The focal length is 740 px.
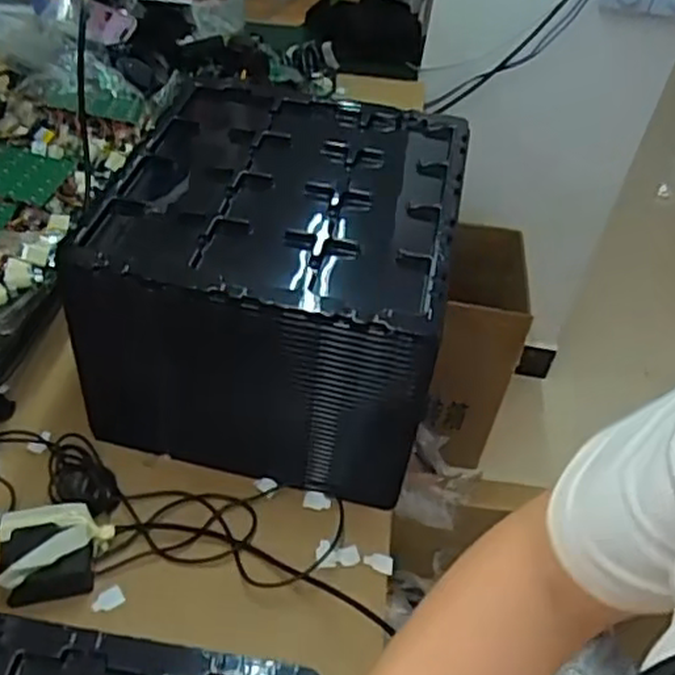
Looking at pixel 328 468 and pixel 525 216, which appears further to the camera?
pixel 525 216

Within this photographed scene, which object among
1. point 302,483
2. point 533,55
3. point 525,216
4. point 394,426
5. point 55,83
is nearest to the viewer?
point 394,426

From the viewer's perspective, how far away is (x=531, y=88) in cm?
126.8

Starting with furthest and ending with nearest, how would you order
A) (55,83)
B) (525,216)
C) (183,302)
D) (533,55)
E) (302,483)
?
(525,216) → (533,55) → (55,83) → (302,483) → (183,302)

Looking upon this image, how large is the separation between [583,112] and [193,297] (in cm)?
97.4

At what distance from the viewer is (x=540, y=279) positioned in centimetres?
167.6

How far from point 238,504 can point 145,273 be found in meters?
0.265

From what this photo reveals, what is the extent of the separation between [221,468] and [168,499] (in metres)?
0.064

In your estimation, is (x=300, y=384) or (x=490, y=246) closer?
(x=300, y=384)

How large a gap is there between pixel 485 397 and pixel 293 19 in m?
0.880

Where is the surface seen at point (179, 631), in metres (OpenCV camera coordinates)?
(-0.141, 0.261, 0.663)

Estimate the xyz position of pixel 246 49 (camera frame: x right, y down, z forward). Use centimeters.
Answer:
(-16.3, -51.5, 129.5)

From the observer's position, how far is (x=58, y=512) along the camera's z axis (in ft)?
2.173

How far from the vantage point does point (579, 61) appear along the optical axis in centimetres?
125.1

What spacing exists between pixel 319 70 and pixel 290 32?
0.719ft

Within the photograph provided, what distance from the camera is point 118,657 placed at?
1.735ft

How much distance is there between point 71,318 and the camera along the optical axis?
666mm

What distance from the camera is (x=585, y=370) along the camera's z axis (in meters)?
1.864

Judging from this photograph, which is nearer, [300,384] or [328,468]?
[300,384]

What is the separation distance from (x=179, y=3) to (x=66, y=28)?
31.9 cm

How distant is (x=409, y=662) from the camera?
40.1 centimetres

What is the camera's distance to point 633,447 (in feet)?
1.163

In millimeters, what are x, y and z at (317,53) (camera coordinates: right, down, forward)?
(-37, -513, 1318)
